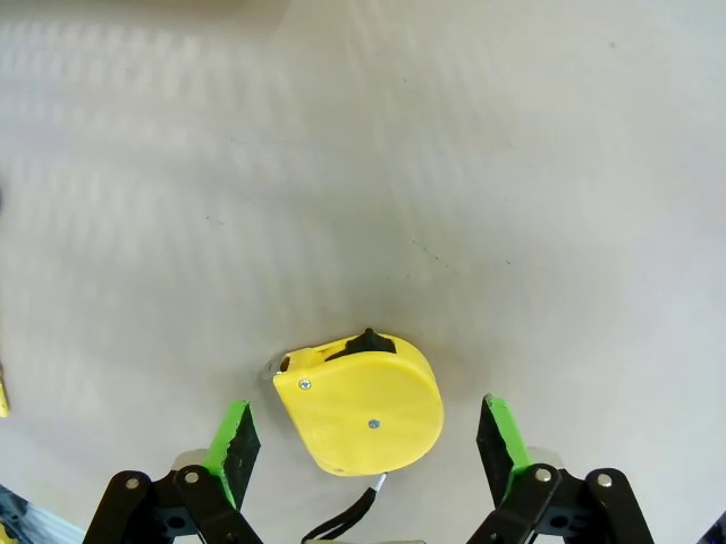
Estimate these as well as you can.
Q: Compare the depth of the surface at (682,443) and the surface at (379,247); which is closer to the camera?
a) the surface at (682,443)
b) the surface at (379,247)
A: b) the surface at (379,247)
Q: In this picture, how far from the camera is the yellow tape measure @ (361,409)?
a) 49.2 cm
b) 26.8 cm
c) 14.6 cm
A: c) 14.6 cm
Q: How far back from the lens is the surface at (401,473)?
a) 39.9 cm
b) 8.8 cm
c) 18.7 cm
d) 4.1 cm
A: c) 18.7 cm
